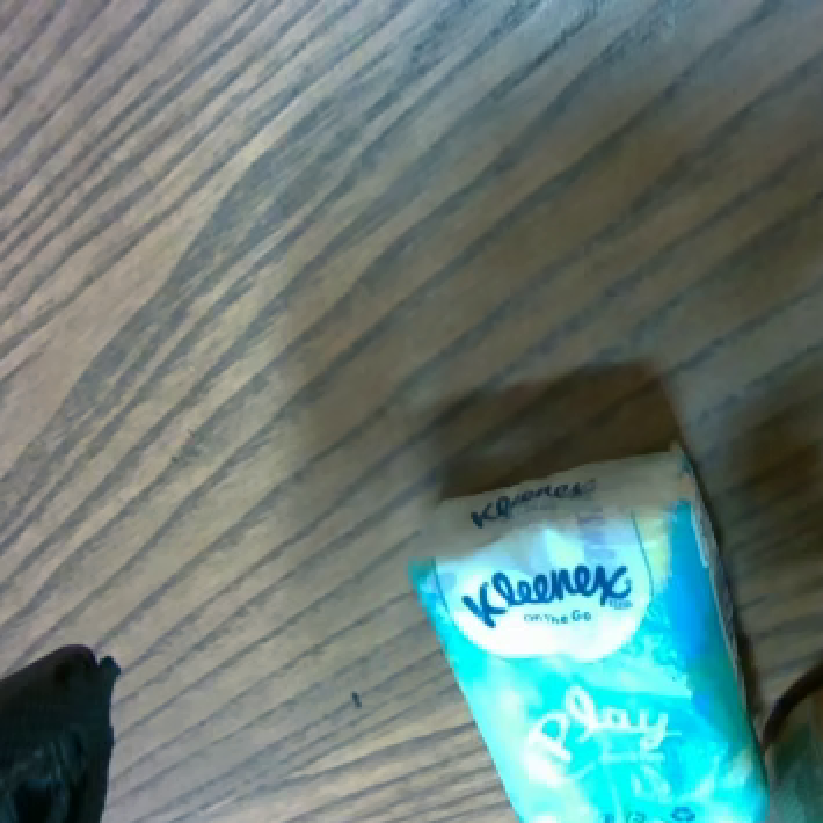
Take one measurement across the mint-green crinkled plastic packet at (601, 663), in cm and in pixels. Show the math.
Real span: about 4.9 cm
Edges: (468, 697), (729, 632)
Span in pixels = sqrt((729 - 468)^2 + (697 - 632)^2) = 269 px
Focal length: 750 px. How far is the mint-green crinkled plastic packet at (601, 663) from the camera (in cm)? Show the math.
Distance = focal length * real span / span in pixels = 750 * 4.9 / 269 = 13.7 cm
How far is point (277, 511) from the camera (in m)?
0.17
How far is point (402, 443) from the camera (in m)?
0.15
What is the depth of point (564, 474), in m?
0.14
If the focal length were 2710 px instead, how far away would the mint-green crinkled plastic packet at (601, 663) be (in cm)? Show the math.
Distance = focal length * real span / span in pixels = 2710 * 4.9 / 269 = 49.4 cm
